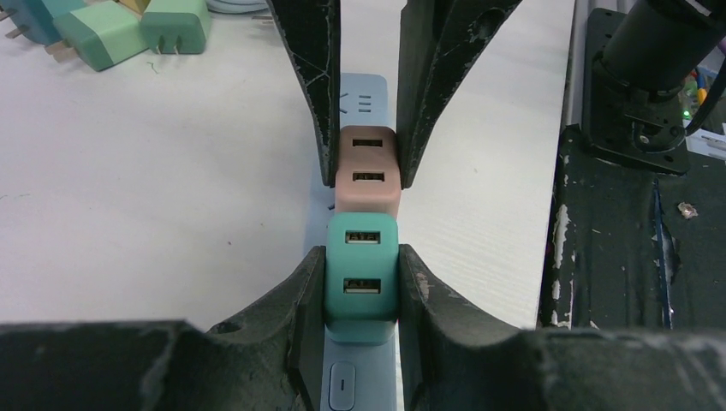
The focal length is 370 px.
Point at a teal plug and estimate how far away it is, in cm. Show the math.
Position in the image: (361, 254)
Edges: (360, 343), (362, 212)
Size in the image = √((362 - 360)² + (343 - 212)²) = 131 px
Actual size ≈ 4.8 cm
Depth = focal length · actual size / size in the image = 370 · 4.8 / 131 = 13.6 cm
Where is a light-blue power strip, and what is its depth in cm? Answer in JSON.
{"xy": [359, 390], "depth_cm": 14.3}
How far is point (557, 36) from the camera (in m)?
0.347
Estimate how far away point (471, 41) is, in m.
0.103
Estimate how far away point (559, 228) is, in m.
0.228
